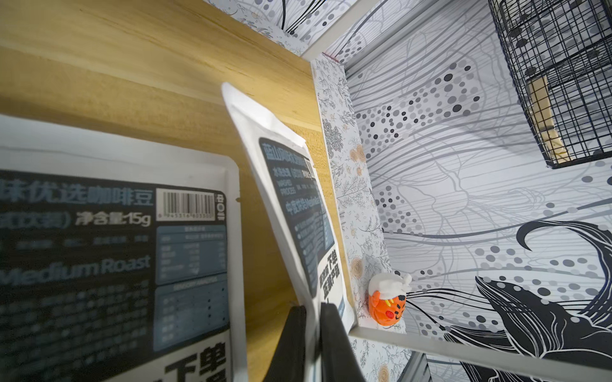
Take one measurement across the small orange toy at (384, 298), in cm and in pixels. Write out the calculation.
Actual size ≈ 7.3 cm
Edges: (368, 298), (405, 298)
Apparent size = 405 - 368 = 37 px
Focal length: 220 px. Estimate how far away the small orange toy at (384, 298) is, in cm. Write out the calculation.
Depth = focal length × actual size / apparent size = 220 × 7.3 / 37 = 43.4 cm
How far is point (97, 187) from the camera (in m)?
0.068
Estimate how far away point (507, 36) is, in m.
0.377
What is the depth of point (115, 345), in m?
0.063
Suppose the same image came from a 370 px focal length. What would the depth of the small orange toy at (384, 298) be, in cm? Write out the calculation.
Depth = focal length × actual size / apparent size = 370 × 7.3 / 37 = 73.0 cm
